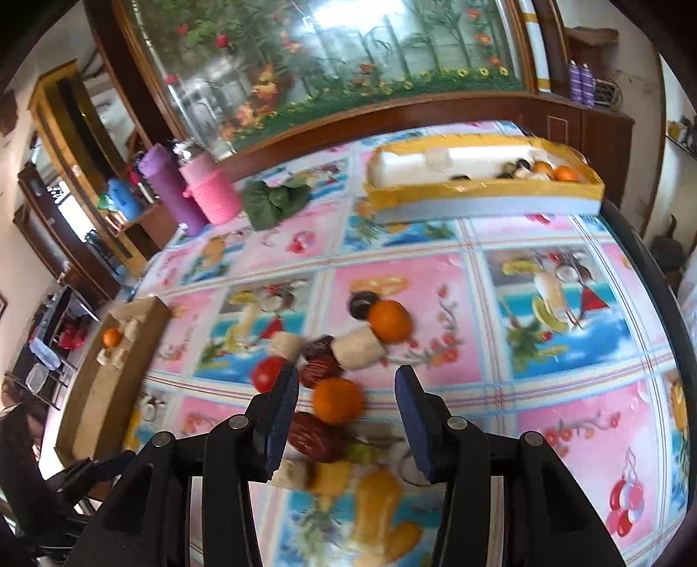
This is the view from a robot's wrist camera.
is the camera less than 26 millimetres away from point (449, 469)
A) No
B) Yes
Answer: A
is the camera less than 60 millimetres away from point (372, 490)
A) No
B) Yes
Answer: A
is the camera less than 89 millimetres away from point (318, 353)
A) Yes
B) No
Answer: B
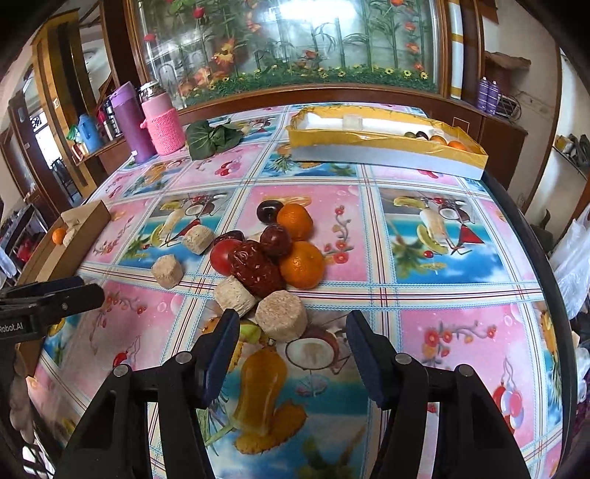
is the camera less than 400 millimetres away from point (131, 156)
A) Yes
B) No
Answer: B
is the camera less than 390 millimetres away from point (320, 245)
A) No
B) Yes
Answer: B
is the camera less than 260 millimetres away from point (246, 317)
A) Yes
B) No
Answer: A
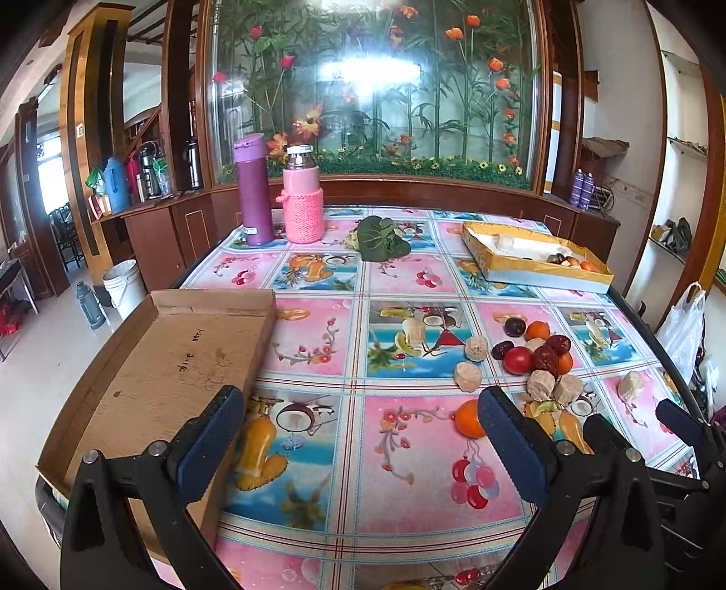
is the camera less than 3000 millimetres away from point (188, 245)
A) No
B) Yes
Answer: B
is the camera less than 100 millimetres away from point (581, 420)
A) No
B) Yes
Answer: A
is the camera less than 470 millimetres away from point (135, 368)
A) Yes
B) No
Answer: A
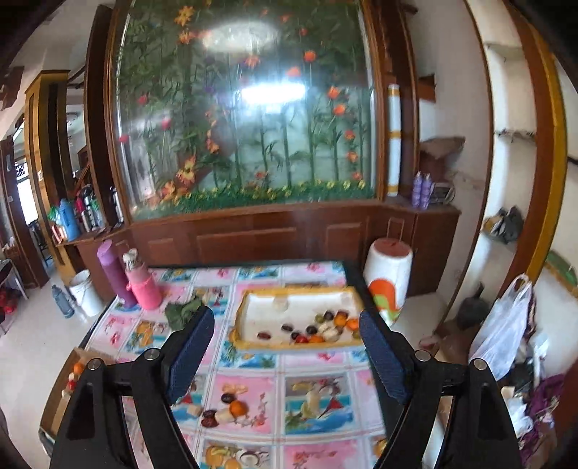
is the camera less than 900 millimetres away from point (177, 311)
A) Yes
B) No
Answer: A
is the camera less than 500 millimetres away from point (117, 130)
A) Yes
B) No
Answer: B
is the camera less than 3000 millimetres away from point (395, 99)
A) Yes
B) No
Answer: A
